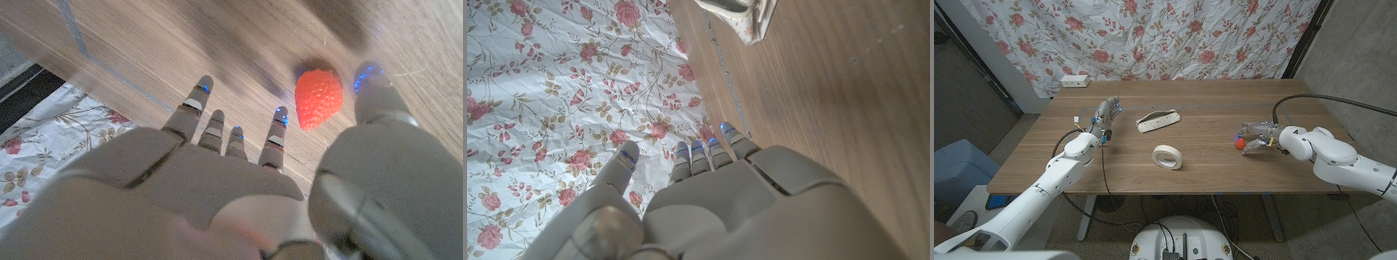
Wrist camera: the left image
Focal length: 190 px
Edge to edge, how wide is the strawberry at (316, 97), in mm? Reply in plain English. The span of the strawberry at (316, 97) from edge to edge is 36 millimeters.
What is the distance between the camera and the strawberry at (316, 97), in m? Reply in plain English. Looking through the camera, the strawberry at (316, 97) is about 0.144 meters away.
